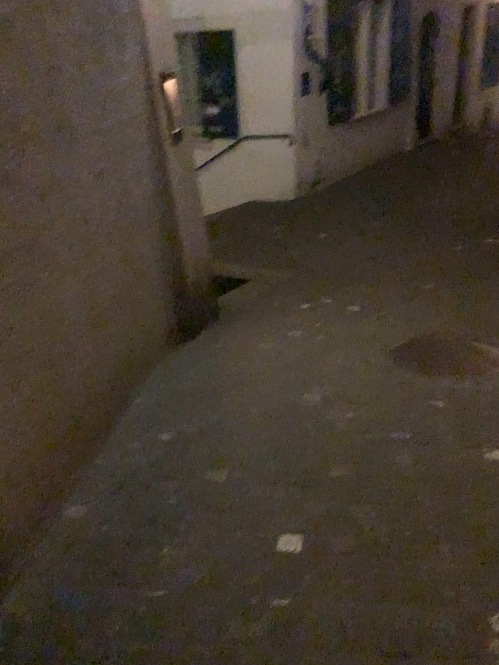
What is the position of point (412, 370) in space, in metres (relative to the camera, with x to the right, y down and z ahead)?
(0.97, 0.23, 3.94)

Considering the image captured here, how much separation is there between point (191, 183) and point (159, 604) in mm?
3369

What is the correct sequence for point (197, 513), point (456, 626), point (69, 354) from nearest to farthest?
point (456, 626) → point (197, 513) → point (69, 354)

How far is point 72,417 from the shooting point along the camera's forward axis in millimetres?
2714

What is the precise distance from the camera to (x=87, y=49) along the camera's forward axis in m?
2.99

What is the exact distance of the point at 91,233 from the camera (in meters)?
3.02

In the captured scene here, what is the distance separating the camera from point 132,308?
12.1 feet

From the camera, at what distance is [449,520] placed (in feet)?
7.98

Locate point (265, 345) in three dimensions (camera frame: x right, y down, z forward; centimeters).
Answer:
(11, 9, 442)

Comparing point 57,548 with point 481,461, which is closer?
point 57,548

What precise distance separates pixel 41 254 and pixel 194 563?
1.22 meters

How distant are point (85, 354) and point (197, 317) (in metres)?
1.86

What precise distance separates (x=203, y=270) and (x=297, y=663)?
11.1 ft

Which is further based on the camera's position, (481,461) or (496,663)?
(481,461)

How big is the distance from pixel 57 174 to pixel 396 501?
1.82m

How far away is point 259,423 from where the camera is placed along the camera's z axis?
3.25m

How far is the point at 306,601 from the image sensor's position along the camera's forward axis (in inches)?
79.1

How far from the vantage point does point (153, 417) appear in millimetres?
3318

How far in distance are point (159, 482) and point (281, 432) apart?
69 cm

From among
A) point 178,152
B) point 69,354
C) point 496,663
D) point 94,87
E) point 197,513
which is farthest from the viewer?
point 178,152

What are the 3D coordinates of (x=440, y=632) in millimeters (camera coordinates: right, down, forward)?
(552, 866, 1889)

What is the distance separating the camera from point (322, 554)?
224 cm

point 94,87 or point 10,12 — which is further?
point 94,87
